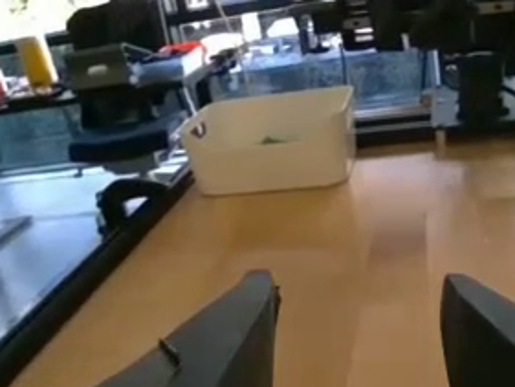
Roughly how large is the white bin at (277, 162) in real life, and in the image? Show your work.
True size: about 19.1 cm
Edges: (187, 153), (353, 134)
Size in the image = sqrt((353 - 187)^2 + (153 - 134)^2) = 167 px
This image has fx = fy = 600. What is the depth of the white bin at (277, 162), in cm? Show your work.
Distance from the camera = focal length * true size / size in the image = 600 * 19.1 / 167 = 68.6 cm
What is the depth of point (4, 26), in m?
3.601
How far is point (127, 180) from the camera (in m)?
0.699
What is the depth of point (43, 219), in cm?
342.3
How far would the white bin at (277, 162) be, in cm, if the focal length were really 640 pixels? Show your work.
Distance from the camera = focal length * true size / size in the image = 640 * 19.1 / 167 = 73.2 cm
